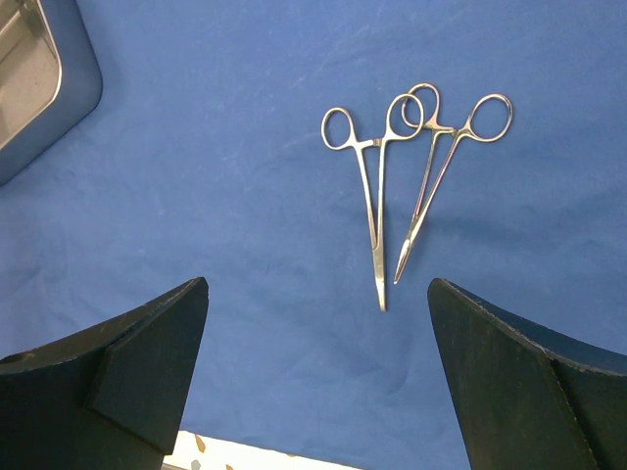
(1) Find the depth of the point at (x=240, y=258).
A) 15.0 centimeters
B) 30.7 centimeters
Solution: B
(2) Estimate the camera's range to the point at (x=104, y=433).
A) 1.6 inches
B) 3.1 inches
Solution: B
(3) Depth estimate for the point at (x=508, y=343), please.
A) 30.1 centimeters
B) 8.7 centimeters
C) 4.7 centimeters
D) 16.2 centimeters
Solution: B
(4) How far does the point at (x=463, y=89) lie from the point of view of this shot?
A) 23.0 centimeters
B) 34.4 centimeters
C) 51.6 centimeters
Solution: A
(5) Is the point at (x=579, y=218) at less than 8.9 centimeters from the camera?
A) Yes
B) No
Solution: B
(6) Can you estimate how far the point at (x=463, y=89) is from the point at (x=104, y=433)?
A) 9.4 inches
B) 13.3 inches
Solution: A
